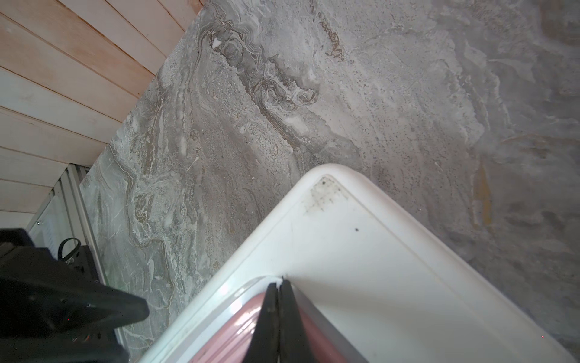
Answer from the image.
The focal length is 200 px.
Out of the spot at <330, 225> and the spot at <263, 156>, closest to the camera is the spot at <330, 225>.
The spot at <182, 342> has a depth from the camera of 11 centimetres.
Along the camera's viewing axis, the spot at <317, 50> is 27 centimetres out.
In this photo, of the spot at <227, 25> and the spot at <111, 117>, the more distant one is the spot at <111, 117>.
The vector from the spot at <317, 50> to the spot at <263, 156> has a length of 15 centimetres.
Taking depth into account, the spot at <390, 88> and the spot at <111, 117> are 58 centimetres apart.
